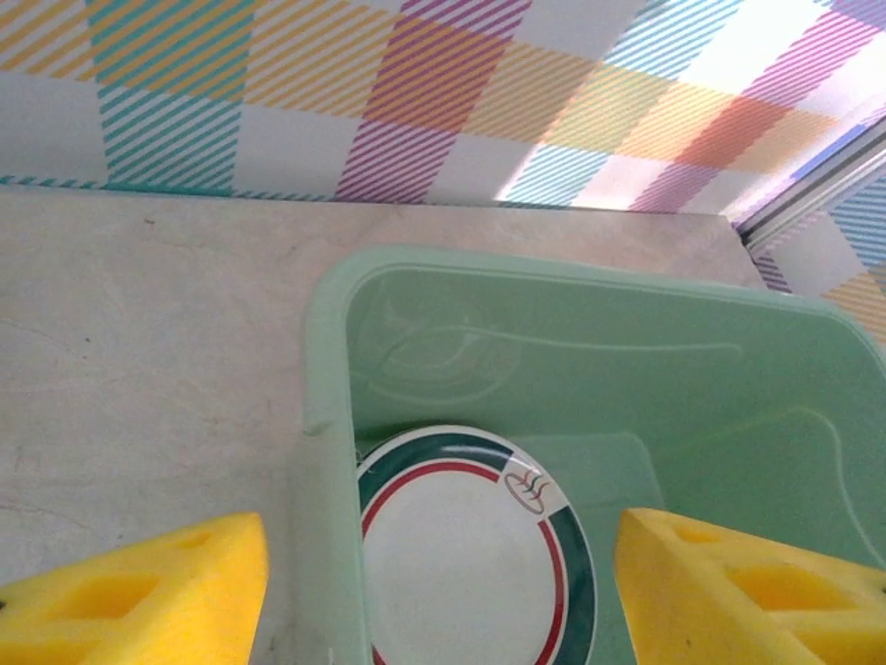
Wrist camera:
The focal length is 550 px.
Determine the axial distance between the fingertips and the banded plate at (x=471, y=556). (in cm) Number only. 17.1
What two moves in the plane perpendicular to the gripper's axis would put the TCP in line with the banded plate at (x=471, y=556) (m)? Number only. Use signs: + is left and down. -0.022, 0.195
